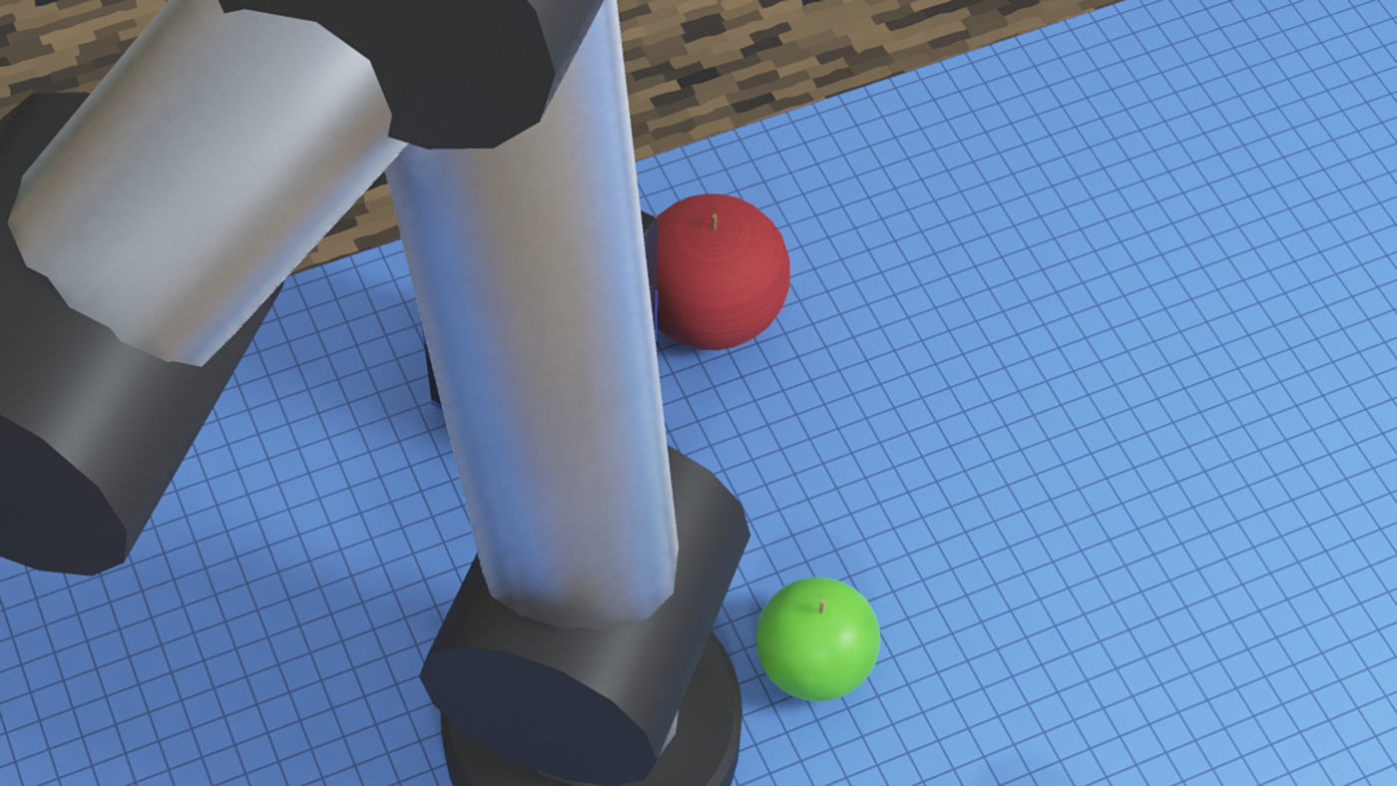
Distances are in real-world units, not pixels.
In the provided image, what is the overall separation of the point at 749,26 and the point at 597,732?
1.729 meters

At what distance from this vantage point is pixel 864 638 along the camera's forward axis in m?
1.162

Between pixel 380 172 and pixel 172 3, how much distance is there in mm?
80

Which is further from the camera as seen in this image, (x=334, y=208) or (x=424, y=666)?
(x=424, y=666)

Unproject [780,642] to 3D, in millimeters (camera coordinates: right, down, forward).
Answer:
(39, 118, 1160)

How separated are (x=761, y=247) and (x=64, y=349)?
0.563 metres

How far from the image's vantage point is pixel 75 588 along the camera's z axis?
1.221 m

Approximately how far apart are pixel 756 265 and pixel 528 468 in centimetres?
37.4

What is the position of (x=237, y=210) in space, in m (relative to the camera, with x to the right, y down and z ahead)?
(-0.138, -0.055, 0.735)

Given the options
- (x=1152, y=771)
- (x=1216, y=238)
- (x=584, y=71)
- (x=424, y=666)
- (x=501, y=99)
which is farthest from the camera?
(x=1216, y=238)

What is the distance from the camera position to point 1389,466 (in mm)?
1277

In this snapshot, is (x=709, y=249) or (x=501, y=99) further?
(x=709, y=249)

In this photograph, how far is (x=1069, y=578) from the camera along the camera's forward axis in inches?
48.68

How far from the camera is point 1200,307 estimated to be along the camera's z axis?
1331 mm

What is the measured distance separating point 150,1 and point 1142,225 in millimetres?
1591

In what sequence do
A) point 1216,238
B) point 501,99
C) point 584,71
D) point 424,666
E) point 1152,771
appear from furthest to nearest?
point 1216,238 > point 1152,771 > point 424,666 > point 584,71 > point 501,99

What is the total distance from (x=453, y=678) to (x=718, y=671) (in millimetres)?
171

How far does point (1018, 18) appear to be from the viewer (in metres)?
2.683

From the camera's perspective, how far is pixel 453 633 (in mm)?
1020

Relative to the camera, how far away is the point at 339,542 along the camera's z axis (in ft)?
4.064

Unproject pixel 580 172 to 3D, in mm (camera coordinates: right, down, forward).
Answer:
(-38, -70, 783)

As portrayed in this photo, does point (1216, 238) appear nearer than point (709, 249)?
No

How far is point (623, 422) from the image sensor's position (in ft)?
2.962
